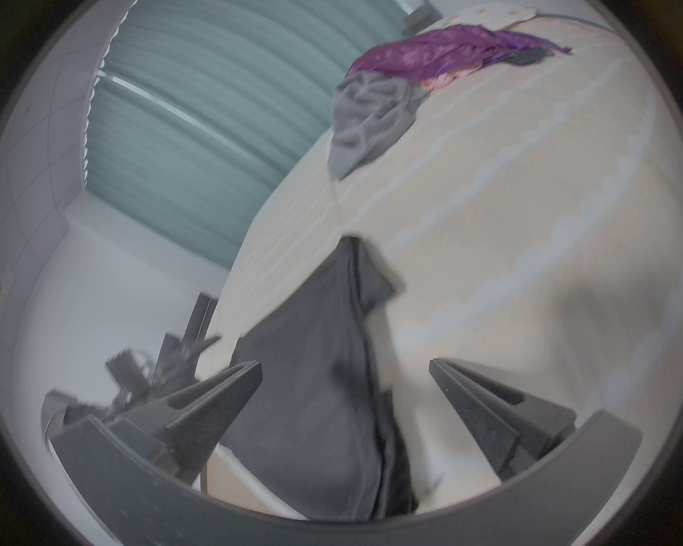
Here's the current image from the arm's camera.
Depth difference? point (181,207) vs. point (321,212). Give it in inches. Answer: 49.3
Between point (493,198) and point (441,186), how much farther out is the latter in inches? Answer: 1.5
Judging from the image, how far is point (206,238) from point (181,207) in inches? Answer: 19.1
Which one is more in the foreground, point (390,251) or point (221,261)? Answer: point (390,251)
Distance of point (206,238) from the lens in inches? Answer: 76.1
